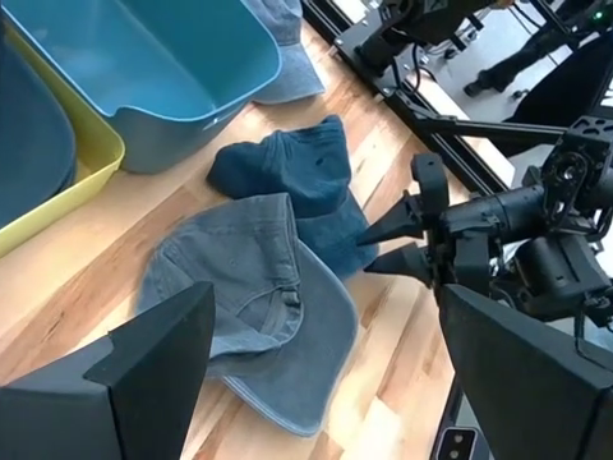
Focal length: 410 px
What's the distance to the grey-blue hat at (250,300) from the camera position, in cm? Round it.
42 centimeters

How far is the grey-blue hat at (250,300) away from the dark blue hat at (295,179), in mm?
139 millimeters

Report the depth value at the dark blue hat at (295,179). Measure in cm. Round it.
45 centimeters

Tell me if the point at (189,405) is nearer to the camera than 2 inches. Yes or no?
no

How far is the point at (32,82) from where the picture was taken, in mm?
338 millimeters

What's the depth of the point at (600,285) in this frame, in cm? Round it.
39 centimeters

